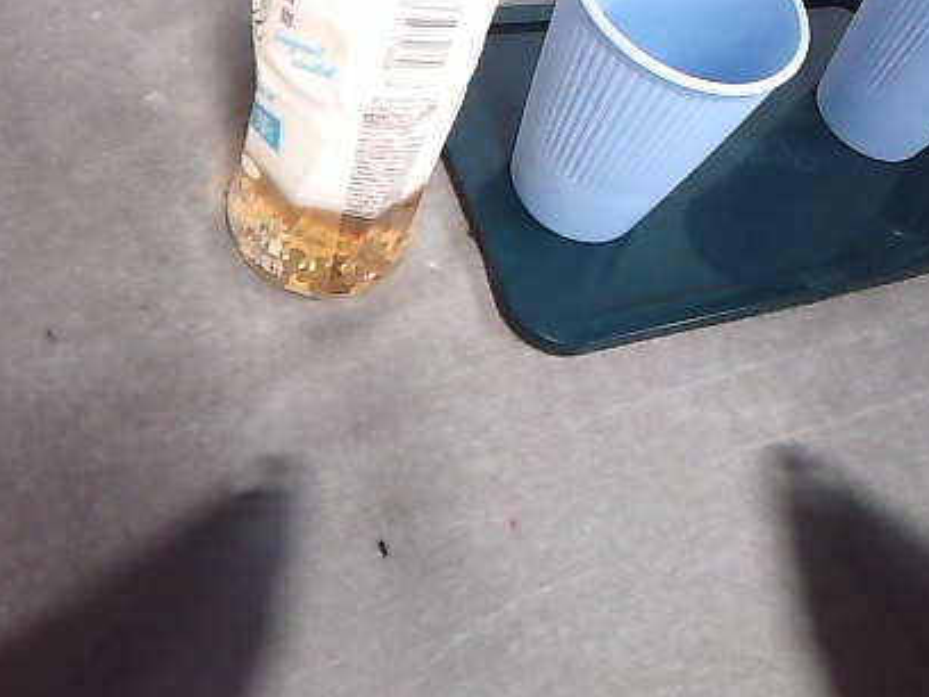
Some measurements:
The tray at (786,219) within 20 cm of the fingers' ends?
Options: No | Yes
Answer:
No
The blue cup at (681,23) within 44 cm of the fingers' ends?
Options: Yes | No
Answer:
Yes
